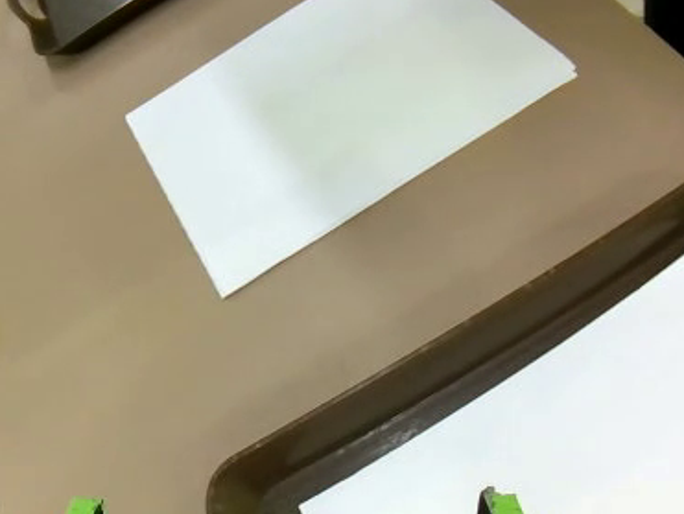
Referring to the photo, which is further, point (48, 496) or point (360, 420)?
point (48, 496)

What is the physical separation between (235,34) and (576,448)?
42.7cm

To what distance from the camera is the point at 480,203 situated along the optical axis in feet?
1.379

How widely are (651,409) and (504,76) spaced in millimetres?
255

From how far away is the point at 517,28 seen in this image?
1.575 ft

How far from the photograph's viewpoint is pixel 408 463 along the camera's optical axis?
1.149ft

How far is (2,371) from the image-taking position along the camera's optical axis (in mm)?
454

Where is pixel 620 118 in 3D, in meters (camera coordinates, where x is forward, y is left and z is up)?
(0.424, -0.191, 0.097)

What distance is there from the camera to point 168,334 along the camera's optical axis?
0.432 m

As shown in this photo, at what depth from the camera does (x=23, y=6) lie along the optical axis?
64.1 cm

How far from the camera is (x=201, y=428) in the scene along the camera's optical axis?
0.395 meters

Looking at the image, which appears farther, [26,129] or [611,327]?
[26,129]

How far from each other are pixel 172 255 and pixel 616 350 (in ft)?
0.987

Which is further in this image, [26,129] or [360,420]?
[26,129]

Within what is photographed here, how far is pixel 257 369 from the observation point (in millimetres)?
405

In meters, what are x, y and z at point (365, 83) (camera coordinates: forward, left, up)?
(0.488, -0.019, 0.130)

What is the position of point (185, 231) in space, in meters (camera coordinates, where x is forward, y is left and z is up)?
(0.467, 0.112, 0.019)

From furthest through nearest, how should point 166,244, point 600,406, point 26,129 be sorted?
point 26,129, point 166,244, point 600,406

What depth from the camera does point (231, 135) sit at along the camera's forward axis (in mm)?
498

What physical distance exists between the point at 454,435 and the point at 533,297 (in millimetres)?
88

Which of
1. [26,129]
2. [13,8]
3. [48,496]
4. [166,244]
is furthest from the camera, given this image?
[13,8]

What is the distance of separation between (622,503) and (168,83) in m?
0.468

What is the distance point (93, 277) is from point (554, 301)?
32.3 centimetres
